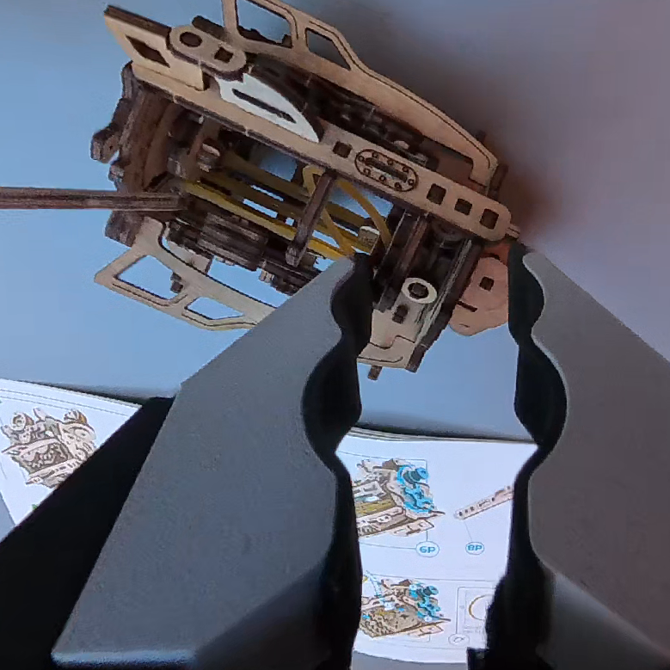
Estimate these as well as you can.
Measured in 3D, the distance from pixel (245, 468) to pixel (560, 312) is 0.055 m.
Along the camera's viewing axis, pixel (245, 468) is 0.087 m out.
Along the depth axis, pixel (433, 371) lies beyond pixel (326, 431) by 0.139 m.
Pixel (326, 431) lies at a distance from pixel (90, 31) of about 0.163 m.
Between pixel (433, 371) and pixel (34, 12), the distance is 0.164 m.
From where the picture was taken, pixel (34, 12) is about 0.216 m away.
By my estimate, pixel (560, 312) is 0.107 m from the camera.
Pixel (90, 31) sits 0.214 m from the camera.
